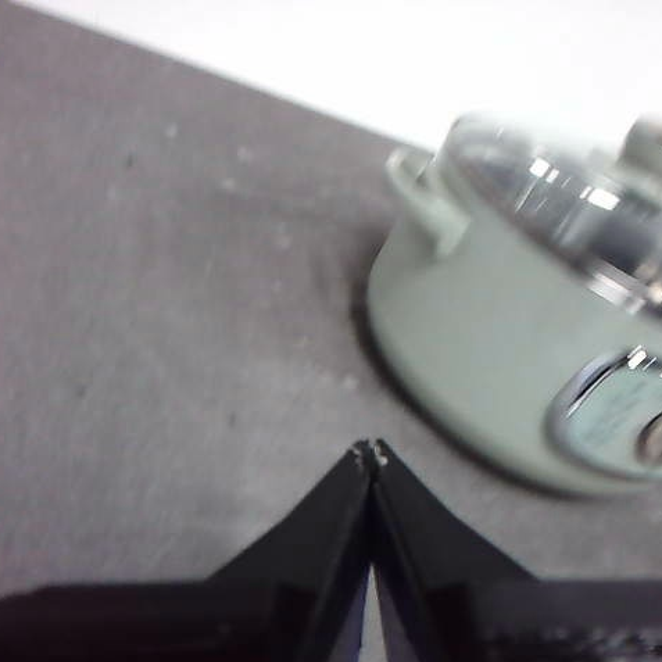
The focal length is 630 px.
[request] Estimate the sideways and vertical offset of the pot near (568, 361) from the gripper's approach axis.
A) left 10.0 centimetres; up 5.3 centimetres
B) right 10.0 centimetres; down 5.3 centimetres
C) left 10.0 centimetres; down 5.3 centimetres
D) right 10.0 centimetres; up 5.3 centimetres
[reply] B) right 10.0 centimetres; down 5.3 centimetres
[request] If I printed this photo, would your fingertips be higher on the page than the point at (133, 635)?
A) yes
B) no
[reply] A) yes
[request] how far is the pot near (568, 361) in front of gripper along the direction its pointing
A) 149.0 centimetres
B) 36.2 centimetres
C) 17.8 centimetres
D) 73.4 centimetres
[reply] C) 17.8 centimetres
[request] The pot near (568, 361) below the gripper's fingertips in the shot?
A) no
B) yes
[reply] A) no
